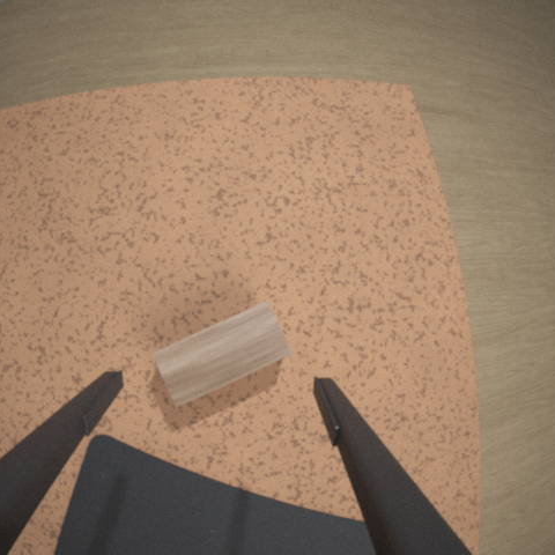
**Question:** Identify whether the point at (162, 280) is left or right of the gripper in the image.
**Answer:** Left.

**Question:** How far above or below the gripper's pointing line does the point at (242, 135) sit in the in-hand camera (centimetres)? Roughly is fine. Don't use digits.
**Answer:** Up twelve centimetres.

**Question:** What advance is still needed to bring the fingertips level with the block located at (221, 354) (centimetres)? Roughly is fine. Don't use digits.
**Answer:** Eight centimetres.

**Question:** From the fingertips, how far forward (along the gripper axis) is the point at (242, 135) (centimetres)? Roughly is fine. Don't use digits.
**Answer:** Eighteen centimetres.

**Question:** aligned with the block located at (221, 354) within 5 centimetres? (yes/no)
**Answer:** Yes.

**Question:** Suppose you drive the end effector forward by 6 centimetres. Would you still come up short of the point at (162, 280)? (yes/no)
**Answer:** Yes.

